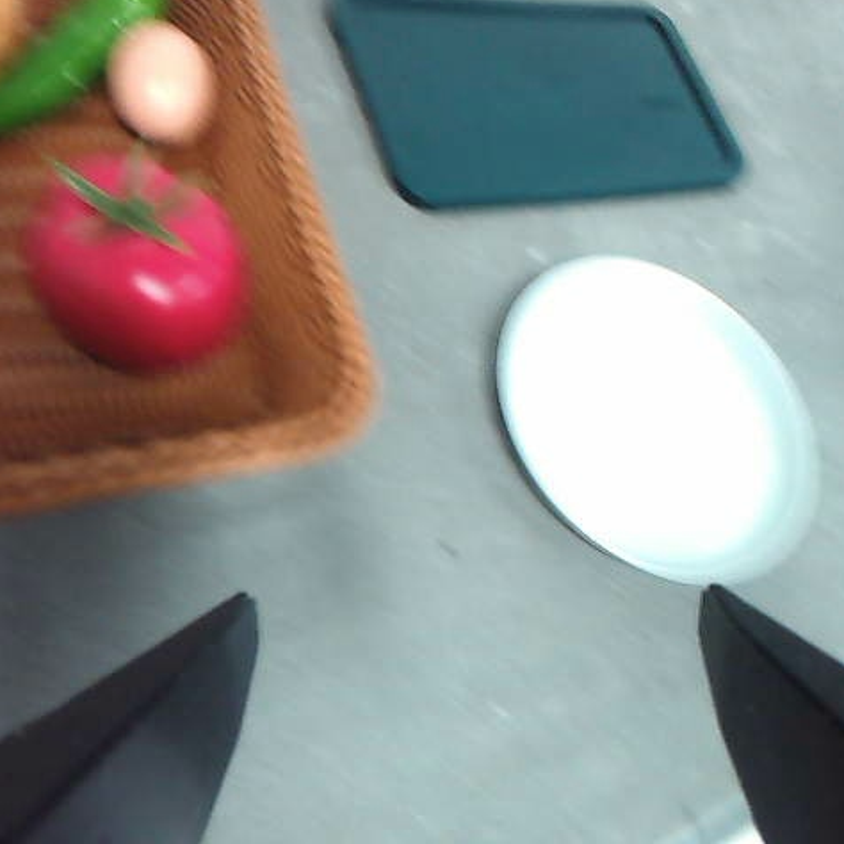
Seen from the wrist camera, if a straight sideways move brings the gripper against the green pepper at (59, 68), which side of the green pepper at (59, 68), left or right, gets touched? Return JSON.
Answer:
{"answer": "right"}
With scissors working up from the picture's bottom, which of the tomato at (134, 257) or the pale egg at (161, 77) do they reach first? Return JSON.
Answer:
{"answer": "the tomato"}
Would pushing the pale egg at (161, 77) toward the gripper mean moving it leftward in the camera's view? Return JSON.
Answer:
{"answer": "no"}
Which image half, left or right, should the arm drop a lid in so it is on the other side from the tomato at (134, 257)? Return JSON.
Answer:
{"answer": "right"}
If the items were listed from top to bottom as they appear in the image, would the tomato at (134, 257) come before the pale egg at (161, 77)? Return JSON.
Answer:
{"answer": "no"}
